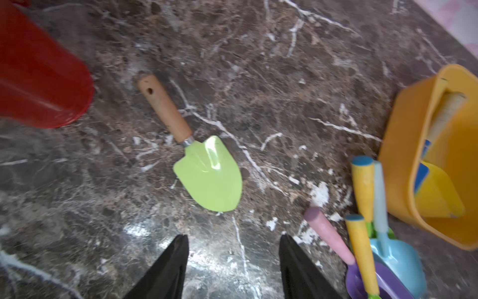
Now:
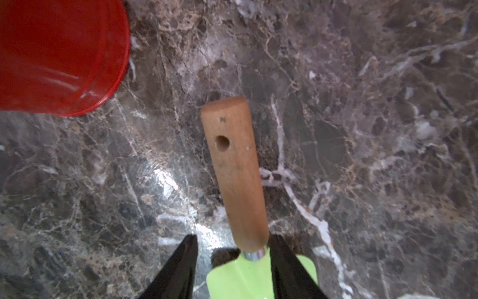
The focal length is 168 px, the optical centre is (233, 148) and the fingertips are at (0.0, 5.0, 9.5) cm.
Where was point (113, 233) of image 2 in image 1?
[114, 178]
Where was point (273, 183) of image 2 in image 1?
[187, 114]
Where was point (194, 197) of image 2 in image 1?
[152, 137]
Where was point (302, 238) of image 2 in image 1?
[212, 133]
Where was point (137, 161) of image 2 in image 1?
[115, 132]
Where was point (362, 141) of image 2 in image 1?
[215, 81]
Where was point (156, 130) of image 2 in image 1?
[120, 113]
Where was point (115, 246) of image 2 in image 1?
[118, 185]
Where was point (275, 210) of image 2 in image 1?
[194, 126]
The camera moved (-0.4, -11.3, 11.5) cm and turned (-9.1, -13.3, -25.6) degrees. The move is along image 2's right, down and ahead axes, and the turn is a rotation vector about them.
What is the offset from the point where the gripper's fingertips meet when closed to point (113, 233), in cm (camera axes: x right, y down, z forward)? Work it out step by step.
Same point in image 1: (114, 178)
Lens distortion: small
With the camera's turn undone = (114, 178) rotated by (9.1, 13.3, 25.6) degrees = (168, 110)
Parallax in y = 110 − 233 = -123 px
Pixels from centre = 110 − 148 = -38 px
Depth = (focal length × move down − pixels from centre × move ahead) ÷ parallax = (168 × (-11.3) − (-38) × 11.5) ÷ (-123) = (-1898.4 − (-437)) ÷ (-123) = -1461.4 ÷ (-123) = 11.9 cm
Right of the camera ≈ -8.5 cm
Down from the camera ≈ 5.7 cm
Offset = (right, down, depth) − fingertips = (-8.5, 5.7, 11.9) − (0.0, 5.0, 9.5) = (-8.5, 0.7, 2.4) cm
Between the fingers? no
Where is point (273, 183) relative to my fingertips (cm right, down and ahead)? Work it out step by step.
Same point in image 1: (187, 114)
Lens distortion: small
With the camera's turn undone = (187, 114) rotated by (9.1, 13.3, 25.6) degrees = (250, 78)
Parallax in y = 78 − 183 = -105 px
Pixels from centre = 78 − 148 = -70 px
Depth = (focal length × move down − pixels from centre × move ahead) ÷ parallax = (168 × (-11.3) − (-70) × 11.5) ÷ (-105) = (-1898.4 − (-805)) ÷ (-105) = -1093.4 ÷ (-105) = 10.4 cm
Right of the camera ≈ 2.5 cm
Down from the camera ≈ 2.0 cm
Offset = (right, down, depth) − fingertips = (2.5, 2.0, 10.4) − (0.0, 5.0, 9.5) = (2.5, -3.0, 0.9) cm
Between the fingers? no
